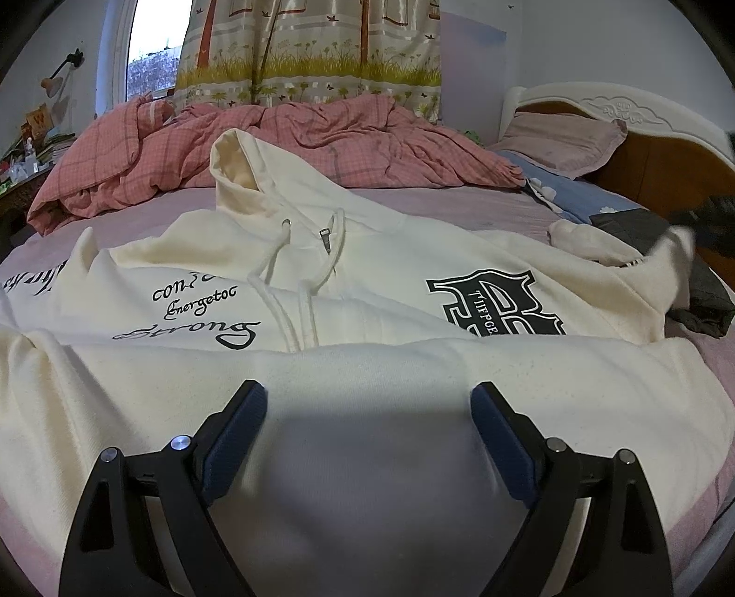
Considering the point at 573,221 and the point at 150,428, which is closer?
the point at 150,428

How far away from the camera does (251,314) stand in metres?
0.173

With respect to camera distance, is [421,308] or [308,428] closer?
[308,428]

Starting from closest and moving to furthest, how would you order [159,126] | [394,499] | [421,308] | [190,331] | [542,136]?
[394,499]
[190,331]
[421,308]
[159,126]
[542,136]

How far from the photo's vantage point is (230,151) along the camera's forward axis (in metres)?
0.358

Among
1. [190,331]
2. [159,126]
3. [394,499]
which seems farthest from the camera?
[159,126]

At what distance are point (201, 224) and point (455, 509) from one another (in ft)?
0.981

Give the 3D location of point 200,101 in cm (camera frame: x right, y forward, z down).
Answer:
(-67.6, 81.0, -81.2)

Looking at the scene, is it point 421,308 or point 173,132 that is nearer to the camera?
point 421,308

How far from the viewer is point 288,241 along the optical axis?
0.290 m

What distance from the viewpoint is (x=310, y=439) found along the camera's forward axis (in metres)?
0.102

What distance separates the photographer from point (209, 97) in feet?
2.662

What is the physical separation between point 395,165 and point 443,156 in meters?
0.135

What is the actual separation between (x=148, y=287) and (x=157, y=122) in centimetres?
59.8

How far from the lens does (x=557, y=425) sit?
10.5cm

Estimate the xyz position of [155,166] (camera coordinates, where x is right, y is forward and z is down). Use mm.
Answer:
(-476, 461, -302)

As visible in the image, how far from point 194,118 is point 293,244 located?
0.595 metres

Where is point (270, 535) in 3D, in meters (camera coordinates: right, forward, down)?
(-0.037, 0.075, 0.089)

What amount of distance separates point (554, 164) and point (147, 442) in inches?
39.27

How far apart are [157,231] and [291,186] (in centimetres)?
22.7

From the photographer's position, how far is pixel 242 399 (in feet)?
0.306

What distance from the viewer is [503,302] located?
21.3cm

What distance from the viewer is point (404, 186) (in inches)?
21.34
